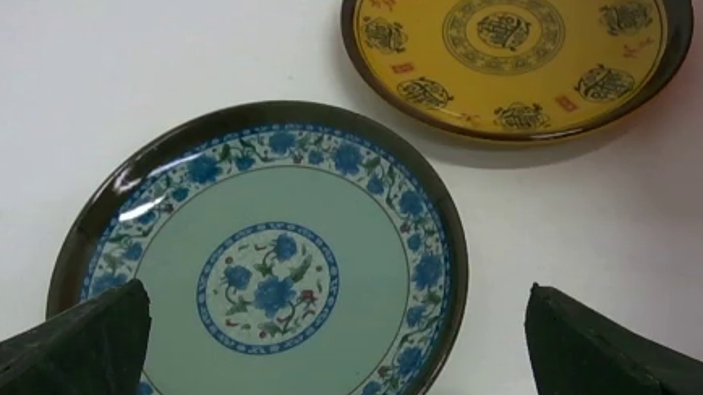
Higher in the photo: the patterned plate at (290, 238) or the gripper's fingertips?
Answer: the patterned plate at (290, 238)
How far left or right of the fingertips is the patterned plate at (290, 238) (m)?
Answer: left: 0.023 meters
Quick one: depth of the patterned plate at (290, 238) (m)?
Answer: approx. 0.248 meters
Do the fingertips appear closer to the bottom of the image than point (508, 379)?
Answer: no
